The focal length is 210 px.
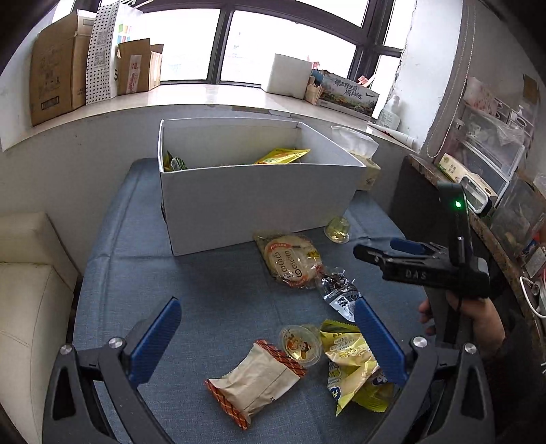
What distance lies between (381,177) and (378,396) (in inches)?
27.21

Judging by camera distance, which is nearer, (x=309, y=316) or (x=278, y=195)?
(x=309, y=316)

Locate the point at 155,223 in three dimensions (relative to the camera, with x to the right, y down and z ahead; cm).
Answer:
(-16.9, -2.0, 28.0)

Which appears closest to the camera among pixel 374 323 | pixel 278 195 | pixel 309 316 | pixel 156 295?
pixel 374 323

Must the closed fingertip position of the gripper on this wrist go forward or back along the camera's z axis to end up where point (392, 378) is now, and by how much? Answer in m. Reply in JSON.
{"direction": "back", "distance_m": 0.072}

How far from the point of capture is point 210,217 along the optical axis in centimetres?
23.0

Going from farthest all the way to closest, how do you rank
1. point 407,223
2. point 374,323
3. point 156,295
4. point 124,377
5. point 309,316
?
point 407,223
point 309,316
point 156,295
point 374,323
point 124,377

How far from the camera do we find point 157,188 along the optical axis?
0.339 m

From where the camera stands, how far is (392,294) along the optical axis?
0.897 ft

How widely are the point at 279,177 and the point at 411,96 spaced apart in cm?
82.4

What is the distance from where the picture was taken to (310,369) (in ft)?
0.601

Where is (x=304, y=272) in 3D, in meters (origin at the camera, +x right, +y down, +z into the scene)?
(0.043, 0.043, 0.251)

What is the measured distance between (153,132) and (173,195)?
319 mm

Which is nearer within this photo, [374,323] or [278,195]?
[374,323]

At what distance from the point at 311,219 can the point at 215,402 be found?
0.902 ft

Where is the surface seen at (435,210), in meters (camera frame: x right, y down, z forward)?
(0.943, -0.147, 0.904)

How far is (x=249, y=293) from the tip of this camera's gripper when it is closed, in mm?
113

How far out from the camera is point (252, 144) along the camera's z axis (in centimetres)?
39.4

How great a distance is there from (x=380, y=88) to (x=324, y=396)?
1160mm

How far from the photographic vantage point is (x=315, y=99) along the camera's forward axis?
65.2 centimetres

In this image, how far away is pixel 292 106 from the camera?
0.517 m

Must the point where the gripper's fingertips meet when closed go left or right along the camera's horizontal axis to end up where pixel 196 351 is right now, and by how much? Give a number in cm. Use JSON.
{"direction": "left", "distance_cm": 7.2}

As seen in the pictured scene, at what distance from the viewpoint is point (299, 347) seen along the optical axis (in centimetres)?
17.8

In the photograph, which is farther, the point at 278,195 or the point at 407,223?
the point at 407,223

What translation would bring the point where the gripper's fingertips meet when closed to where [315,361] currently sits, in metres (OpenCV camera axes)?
(0.044, 0.082, 0.038)

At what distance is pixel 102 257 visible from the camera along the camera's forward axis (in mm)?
216

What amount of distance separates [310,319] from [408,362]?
178 millimetres
